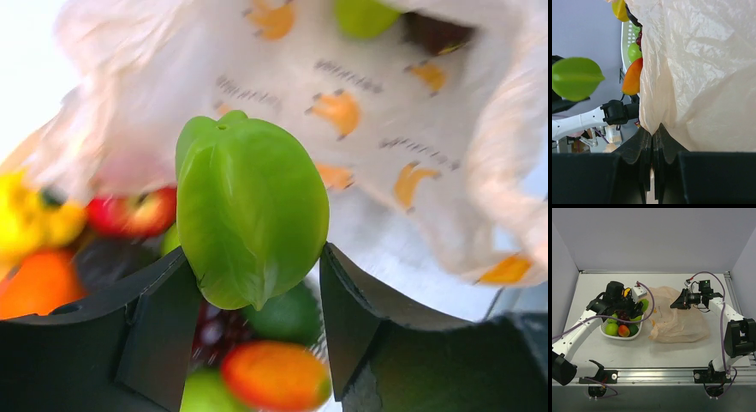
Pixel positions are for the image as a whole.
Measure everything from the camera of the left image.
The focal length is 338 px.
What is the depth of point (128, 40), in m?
0.206
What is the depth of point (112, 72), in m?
0.204
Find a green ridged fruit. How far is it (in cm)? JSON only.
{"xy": [252, 205], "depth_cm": 10.9}
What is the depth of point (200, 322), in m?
0.291
